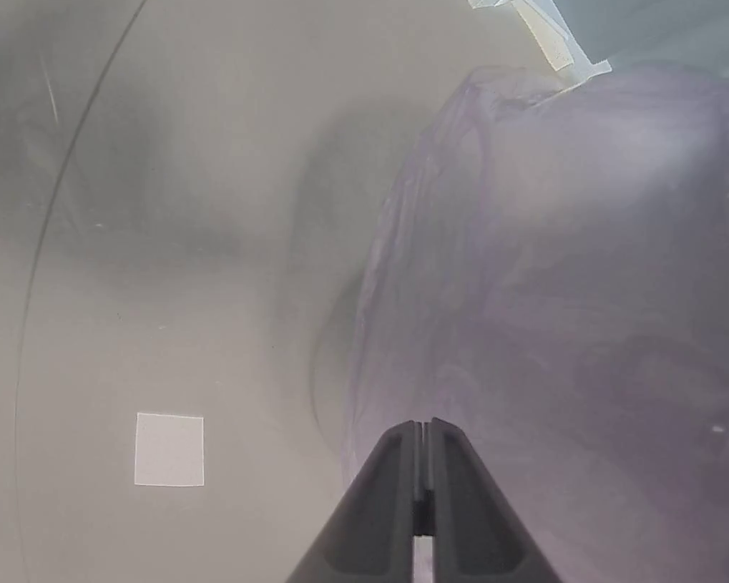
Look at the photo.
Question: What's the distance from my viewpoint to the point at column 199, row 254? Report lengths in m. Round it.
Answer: 0.21 m

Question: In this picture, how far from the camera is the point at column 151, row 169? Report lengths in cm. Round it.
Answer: 20 cm

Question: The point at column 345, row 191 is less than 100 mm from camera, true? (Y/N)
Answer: N

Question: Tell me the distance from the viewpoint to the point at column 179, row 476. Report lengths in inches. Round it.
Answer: 8 in

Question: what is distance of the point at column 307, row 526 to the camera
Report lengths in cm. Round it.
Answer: 24 cm

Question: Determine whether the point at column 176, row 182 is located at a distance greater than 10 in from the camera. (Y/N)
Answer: N

